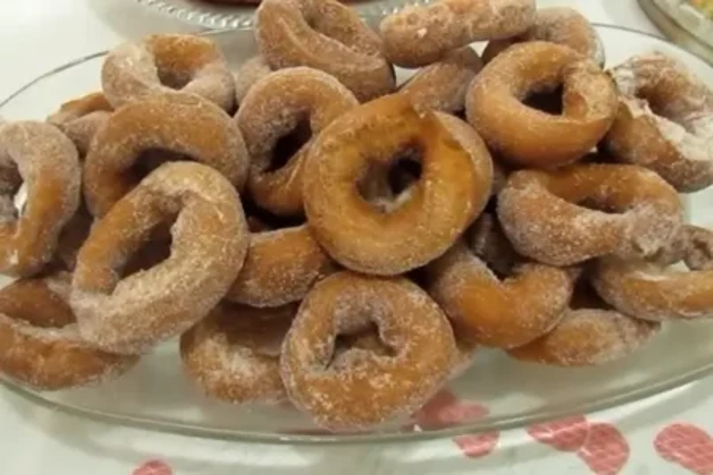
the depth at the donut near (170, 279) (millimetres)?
647

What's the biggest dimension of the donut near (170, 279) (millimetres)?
80

